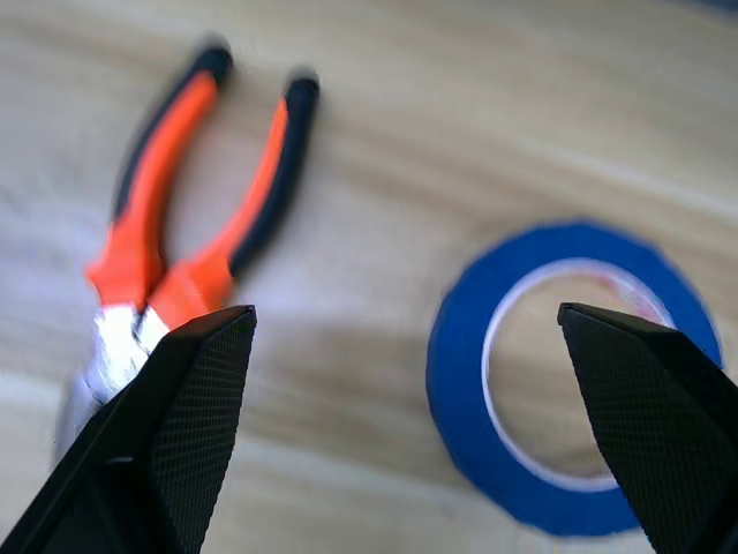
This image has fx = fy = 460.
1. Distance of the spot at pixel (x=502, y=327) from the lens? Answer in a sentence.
The depth of the spot at pixel (x=502, y=327) is 17.5cm.
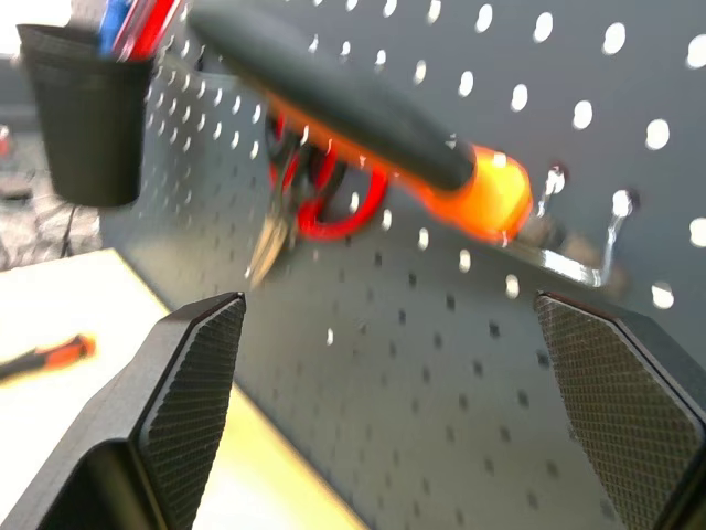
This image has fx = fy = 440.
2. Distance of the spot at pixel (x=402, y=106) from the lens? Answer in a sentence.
The depth of the spot at pixel (x=402, y=106) is 11.0cm.
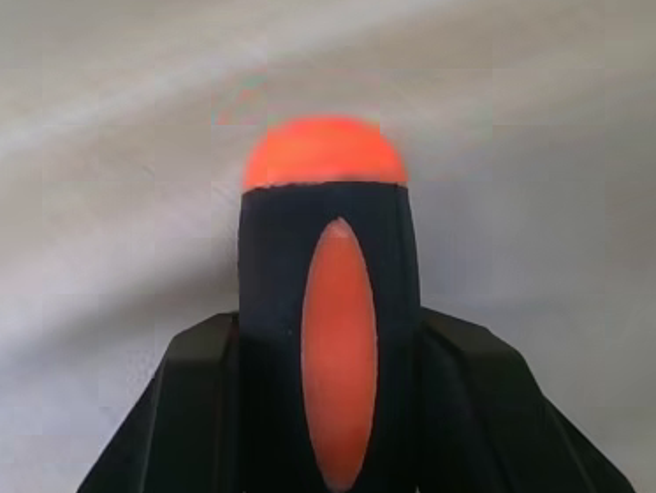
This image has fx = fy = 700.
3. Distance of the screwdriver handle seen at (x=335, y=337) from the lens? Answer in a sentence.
The depth of the screwdriver handle seen at (x=335, y=337) is 8.1cm.
